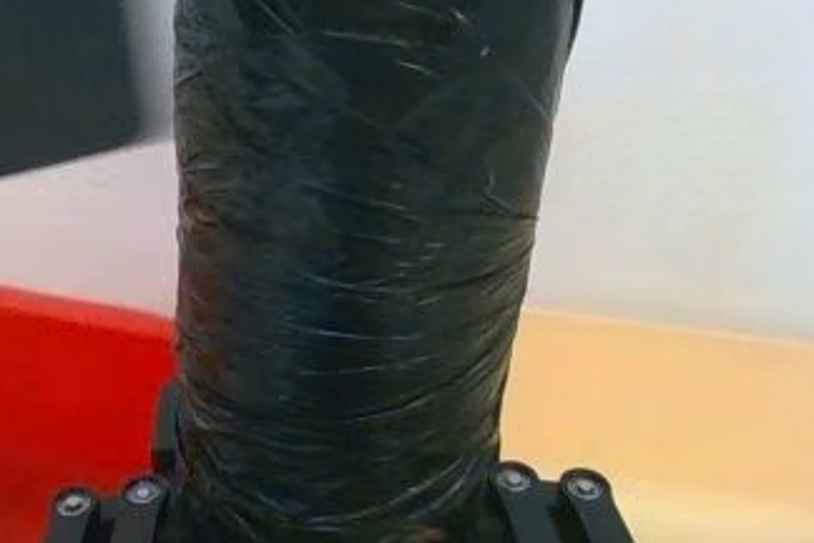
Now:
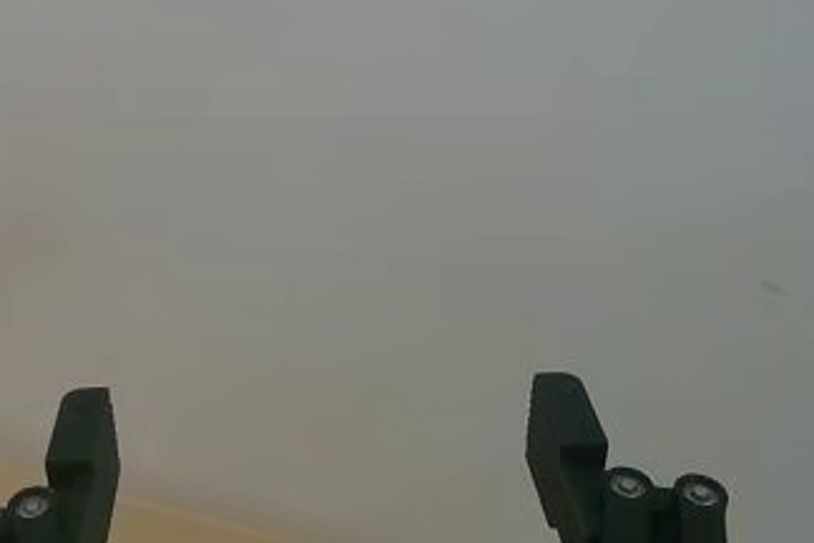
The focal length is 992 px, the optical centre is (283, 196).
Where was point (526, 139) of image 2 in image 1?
out of view
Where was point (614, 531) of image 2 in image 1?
on the gripper
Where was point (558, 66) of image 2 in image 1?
out of view
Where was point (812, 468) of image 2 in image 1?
out of view
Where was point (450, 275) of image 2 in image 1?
out of view
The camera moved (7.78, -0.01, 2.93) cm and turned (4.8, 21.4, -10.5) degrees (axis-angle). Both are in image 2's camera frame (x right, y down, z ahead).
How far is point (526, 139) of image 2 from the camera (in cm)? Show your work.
Same point in image 1: out of view, so can't triangulate
Depth by eye: about 34.8 cm
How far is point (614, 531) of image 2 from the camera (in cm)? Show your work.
Same point in image 1: it moves with the camera, so can't triangulate
Depth by eye: about 14.2 cm
